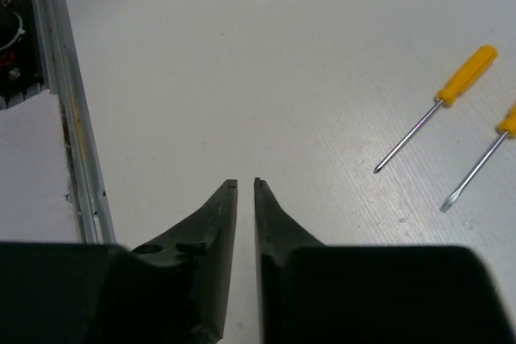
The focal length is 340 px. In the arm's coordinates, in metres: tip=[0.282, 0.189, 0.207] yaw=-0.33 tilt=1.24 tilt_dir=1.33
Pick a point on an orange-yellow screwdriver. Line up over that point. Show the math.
Orange-yellow screwdriver: pixel (470, 71)
Where the gripper would land: (298, 234)
Gap right in the image ≈ 0.170 m
Gap up in the image ≈ 0.145 m
Image right, in the arm's axes = (cos(yaw), sin(yaw)) = (cos(-0.33), sin(-0.33)) = (0.946, -0.324)
Image up, in the arm's axes = (-sin(yaw), cos(yaw)) = (0.324, 0.946)
Move = gap right × image right + gap up × image up = 0.170 × (0.946, -0.324) + 0.145 × (0.324, 0.946) = (0.208, 0.082) m
Goal = tip + move = (0.282, 0.189) + (0.208, 0.082) = (0.490, 0.271) m
Length of the move = √(0.208² + 0.082²) = 0.224 m
Lined up before the move (within 0.02 m)? 0.224 ≥ 0.02, so no
